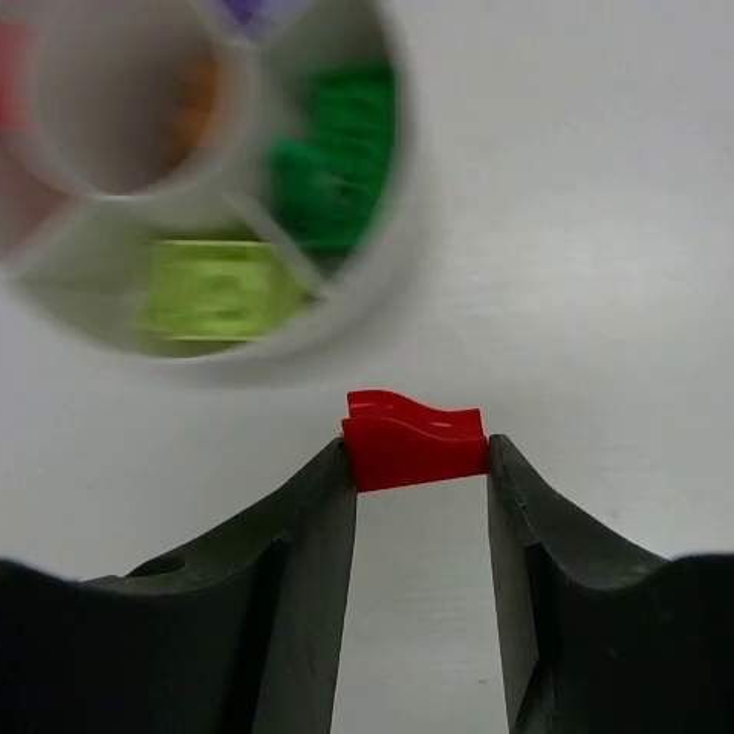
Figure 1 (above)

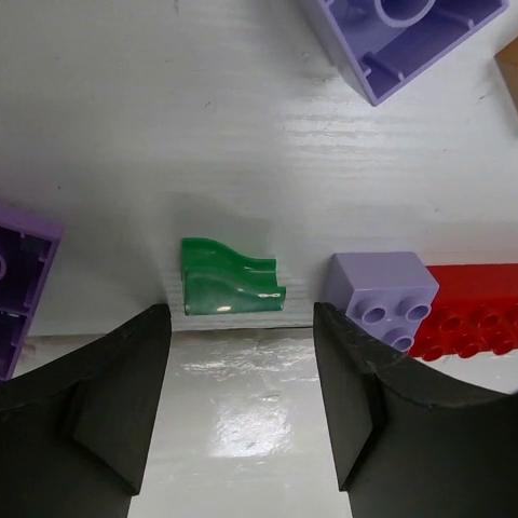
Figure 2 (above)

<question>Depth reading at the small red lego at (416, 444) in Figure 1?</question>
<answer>around 13.9 cm</answer>
